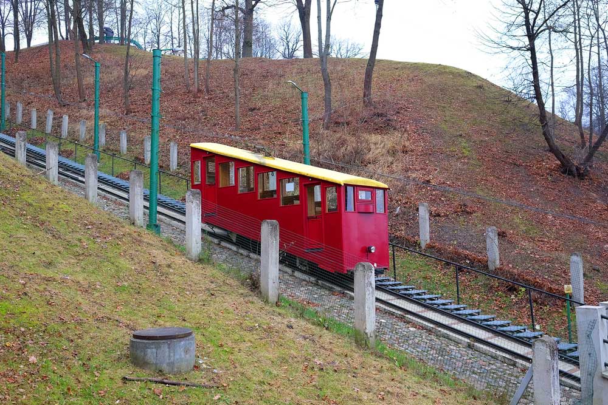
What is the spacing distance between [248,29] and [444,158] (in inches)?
1063

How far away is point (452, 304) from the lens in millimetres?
14789

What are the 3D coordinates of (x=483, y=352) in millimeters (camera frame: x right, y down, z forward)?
(3434, 2880, 12000)

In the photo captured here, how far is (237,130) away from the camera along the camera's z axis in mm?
33000

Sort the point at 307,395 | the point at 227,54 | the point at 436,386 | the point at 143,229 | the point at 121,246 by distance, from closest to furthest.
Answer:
the point at 307,395, the point at 436,386, the point at 121,246, the point at 143,229, the point at 227,54

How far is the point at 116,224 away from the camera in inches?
542

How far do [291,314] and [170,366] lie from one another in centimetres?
395

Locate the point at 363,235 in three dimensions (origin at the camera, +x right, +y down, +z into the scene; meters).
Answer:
(1.52, 0.83, 15.83)

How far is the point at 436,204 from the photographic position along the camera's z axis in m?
22.5

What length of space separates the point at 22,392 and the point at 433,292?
1210cm

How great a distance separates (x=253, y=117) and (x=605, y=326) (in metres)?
27.4

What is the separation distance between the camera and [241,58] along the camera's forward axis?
51875 mm

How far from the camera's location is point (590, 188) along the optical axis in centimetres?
2623

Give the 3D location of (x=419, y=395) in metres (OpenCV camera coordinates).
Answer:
(1.66, 2.78, 8.98)

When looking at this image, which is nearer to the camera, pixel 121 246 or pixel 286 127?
pixel 121 246

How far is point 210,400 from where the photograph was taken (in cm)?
725

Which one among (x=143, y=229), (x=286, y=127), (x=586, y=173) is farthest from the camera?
(x=286, y=127)

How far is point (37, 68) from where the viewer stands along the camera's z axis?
48344mm

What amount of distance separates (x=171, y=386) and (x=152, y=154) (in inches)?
367

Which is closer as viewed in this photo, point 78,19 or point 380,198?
point 380,198

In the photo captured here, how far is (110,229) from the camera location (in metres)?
13.1

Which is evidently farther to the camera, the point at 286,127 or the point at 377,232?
the point at 286,127

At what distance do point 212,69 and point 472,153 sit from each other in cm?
2651
